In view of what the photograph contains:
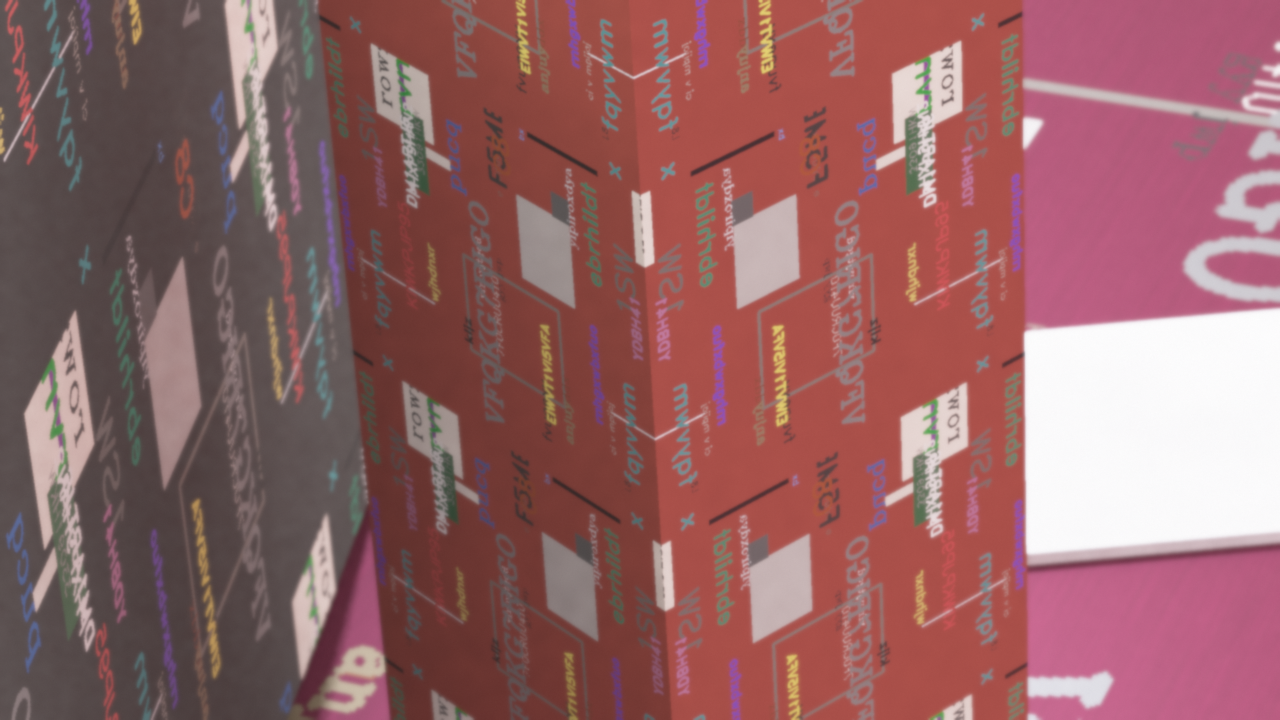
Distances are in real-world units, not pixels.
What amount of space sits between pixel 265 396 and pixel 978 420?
0.465 ft

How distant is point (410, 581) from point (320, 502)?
11.0 cm

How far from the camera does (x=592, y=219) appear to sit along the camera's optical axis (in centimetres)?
62.0

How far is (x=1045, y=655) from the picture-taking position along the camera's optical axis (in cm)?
79.5

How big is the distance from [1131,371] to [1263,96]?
10.8 centimetres

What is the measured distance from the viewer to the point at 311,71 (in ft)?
2.58

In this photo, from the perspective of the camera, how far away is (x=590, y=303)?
0.63m

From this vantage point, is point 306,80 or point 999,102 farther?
point 306,80

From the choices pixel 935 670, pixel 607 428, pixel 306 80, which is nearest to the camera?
pixel 607 428

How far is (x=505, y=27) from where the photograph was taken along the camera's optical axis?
0.62 meters

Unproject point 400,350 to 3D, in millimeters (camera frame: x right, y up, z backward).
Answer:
(-34, 1, -674)

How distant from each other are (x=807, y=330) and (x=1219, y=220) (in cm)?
28.3

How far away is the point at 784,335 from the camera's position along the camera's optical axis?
2.096 ft

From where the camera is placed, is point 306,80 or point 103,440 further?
point 306,80

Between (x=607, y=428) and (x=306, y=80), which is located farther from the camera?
(x=306, y=80)

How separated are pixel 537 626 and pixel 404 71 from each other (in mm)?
86

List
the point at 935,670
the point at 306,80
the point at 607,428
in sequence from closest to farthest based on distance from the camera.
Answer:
the point at 607,428 → the point at 935,670 → the point at 306,80

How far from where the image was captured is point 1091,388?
85.8 centimetres

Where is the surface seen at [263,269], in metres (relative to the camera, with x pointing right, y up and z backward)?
(-0.061, 0.015, -0.759)

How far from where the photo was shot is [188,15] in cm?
70.7

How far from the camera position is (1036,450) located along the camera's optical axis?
33.16 inches

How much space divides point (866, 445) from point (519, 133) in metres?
0.07

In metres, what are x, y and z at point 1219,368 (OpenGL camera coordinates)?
(0.106, -0.002, -0.861)
